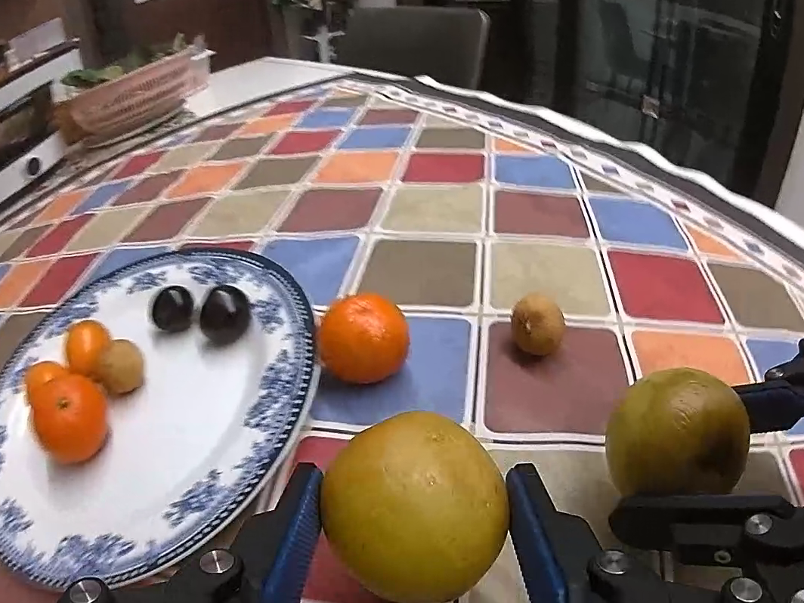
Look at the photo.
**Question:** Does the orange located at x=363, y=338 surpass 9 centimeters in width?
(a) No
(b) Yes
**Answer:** a

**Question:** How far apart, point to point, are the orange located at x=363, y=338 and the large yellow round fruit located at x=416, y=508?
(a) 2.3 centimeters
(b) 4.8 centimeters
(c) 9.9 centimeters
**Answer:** c

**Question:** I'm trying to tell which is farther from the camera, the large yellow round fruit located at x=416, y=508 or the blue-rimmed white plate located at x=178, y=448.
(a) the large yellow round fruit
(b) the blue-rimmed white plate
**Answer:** b

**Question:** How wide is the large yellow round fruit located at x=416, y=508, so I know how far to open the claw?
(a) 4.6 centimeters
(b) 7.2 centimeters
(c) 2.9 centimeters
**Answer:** a

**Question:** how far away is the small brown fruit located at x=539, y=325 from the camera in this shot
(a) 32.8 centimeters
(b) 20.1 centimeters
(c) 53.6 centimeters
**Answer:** b

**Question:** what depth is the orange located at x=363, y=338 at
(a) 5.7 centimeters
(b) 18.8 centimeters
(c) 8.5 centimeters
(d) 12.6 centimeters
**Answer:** b

